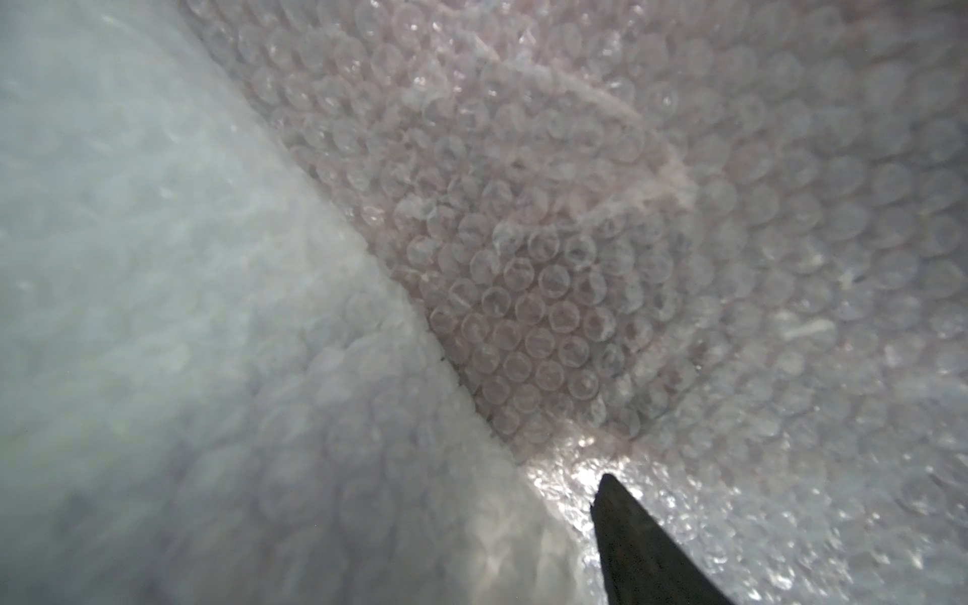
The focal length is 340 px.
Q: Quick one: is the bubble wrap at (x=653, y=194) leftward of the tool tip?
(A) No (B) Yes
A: (A) No
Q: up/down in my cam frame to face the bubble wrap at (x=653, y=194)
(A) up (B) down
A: (A) up
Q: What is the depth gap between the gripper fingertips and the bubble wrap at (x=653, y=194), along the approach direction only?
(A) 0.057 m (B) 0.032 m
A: (B) 0.032 m
